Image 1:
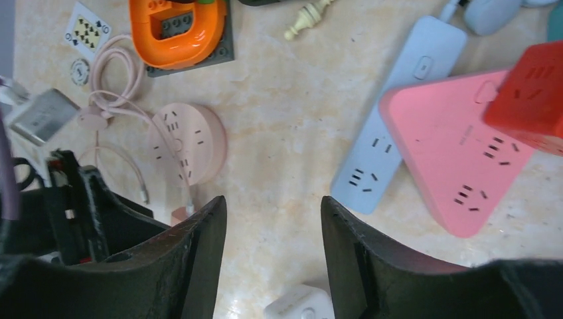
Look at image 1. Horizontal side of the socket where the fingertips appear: left
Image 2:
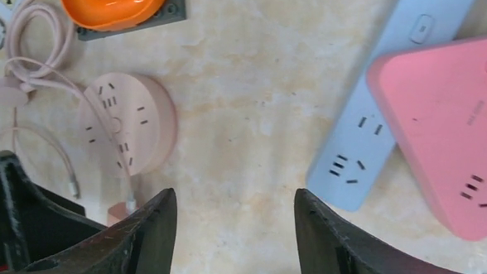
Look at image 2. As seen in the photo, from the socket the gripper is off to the left.
